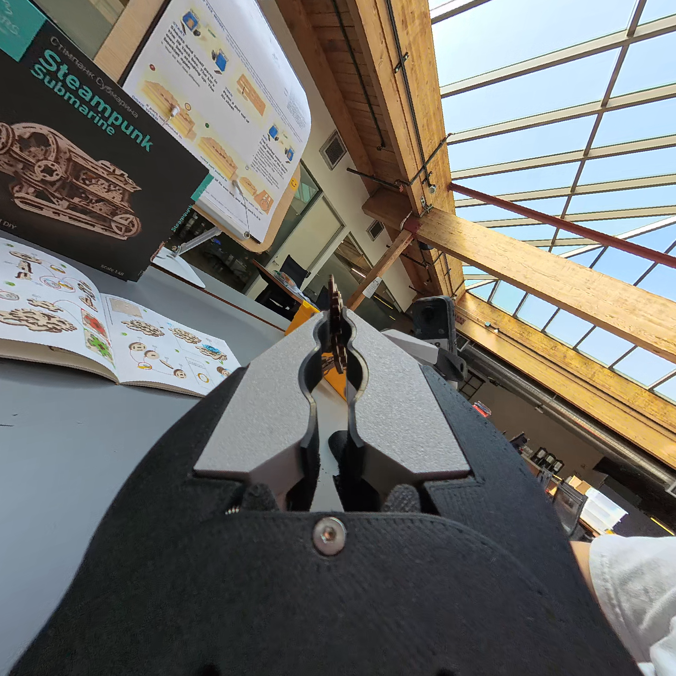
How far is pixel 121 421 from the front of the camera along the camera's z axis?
0.576ft

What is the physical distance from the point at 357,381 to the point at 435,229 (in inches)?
217.50

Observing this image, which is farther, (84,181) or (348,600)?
(84,181)

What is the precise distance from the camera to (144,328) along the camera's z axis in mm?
277

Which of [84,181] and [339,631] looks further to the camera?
[84,181]

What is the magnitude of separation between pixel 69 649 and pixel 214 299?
1.900 feet

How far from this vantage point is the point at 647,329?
3386 mm

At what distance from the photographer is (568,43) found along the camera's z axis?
10.602 feet

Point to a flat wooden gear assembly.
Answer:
(334,322)

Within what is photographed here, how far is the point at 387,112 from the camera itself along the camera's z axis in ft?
11.405

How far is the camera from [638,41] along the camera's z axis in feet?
9.986

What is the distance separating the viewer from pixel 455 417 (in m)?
0.077

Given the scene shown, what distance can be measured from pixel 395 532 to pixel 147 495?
0.169 feet

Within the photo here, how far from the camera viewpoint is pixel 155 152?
11.67 inches

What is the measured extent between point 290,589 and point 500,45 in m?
5.242

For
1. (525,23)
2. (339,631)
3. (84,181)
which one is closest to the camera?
(339,631)

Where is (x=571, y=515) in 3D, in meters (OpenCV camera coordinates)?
(2.402, 1.833, 2.921)

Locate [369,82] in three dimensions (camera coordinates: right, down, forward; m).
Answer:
(0.406, -3.298, 3.656)
